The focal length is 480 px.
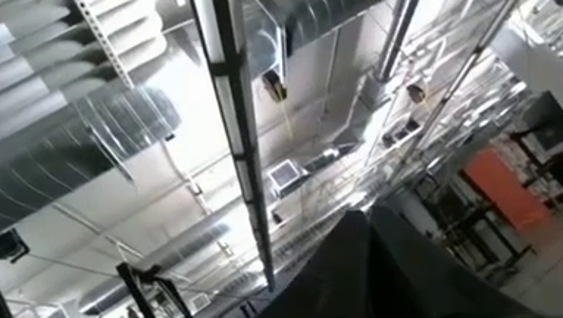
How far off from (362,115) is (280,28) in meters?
2.290

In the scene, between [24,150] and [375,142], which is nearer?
[24,150]

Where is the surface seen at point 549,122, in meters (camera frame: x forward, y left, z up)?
(3.906, -2.280, 0.305)

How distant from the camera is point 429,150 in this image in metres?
4.807

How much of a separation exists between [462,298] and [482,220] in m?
4.767

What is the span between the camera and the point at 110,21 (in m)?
2.181

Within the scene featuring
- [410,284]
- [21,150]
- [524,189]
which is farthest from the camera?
[524,189]

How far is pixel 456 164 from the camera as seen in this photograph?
462.2 centimetres

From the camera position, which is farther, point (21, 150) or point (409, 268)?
point (21, 150)

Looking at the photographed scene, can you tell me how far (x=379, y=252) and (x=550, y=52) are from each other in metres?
4.798

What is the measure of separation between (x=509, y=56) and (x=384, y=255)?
15.953 ft

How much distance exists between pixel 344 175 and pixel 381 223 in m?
4.775

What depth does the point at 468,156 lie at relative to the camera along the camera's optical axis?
4585 mm

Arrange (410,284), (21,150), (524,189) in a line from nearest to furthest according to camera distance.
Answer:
(410,284) → (21,150) → (524,189)

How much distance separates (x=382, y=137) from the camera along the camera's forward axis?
4742 mm

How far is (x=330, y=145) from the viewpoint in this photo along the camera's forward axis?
15.241 feet

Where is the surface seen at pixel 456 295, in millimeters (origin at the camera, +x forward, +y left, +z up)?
(65, -24, -19)

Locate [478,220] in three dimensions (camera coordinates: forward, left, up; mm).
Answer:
(4423, -1876, -581)

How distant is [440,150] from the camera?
4746mm

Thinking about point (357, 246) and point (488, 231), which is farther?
point (488, 231)

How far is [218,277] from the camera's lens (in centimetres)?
499.0

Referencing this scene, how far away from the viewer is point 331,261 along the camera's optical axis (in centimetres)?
7.7

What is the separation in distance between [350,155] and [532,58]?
6.256 feet
